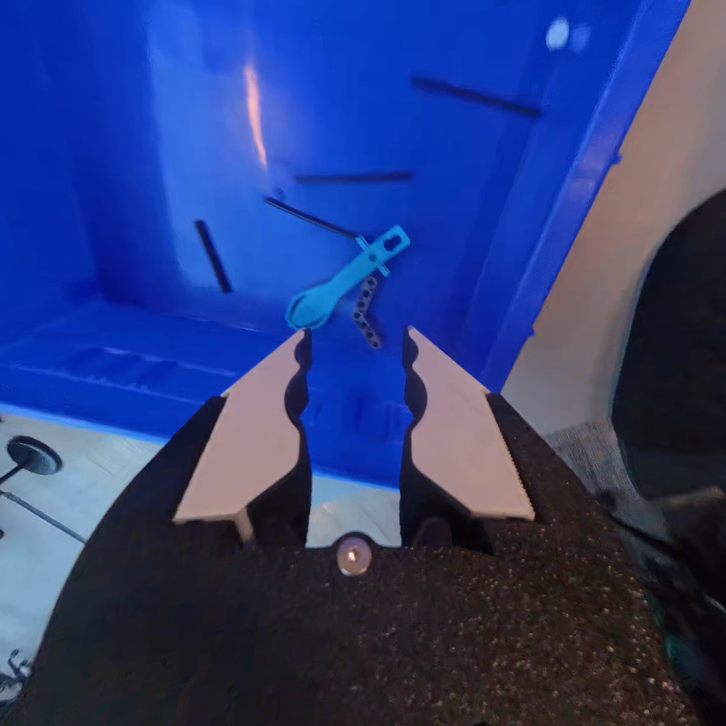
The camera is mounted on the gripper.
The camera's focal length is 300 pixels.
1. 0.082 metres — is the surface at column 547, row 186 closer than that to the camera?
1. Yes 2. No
2.
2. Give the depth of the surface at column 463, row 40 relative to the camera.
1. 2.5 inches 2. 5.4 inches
2.
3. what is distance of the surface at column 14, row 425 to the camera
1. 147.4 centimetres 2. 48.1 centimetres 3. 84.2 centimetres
1.
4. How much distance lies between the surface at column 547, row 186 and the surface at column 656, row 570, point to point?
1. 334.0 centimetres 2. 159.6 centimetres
2.
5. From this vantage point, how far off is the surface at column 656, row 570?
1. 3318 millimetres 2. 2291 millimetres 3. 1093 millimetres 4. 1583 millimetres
3.
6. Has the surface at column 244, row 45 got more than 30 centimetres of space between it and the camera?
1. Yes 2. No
2.
